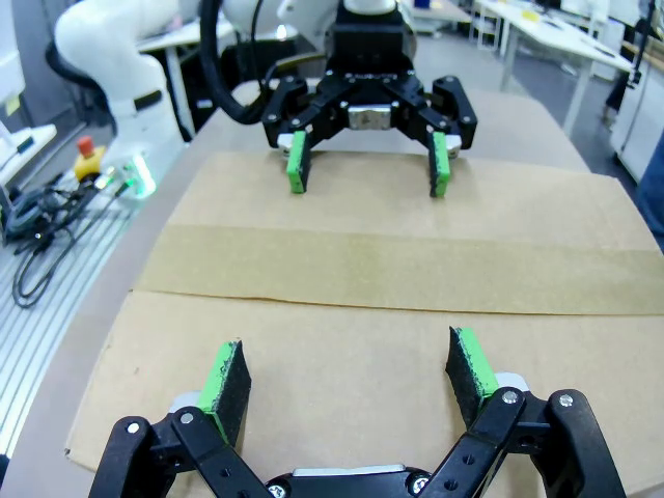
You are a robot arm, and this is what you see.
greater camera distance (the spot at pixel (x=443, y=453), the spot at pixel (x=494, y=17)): spot at pixel (x=494, y=17)
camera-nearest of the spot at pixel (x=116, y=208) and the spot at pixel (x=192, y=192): spot at pixel (x=192, y=192)
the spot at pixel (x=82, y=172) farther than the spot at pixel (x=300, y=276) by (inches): 19.1
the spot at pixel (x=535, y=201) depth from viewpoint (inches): 9.1
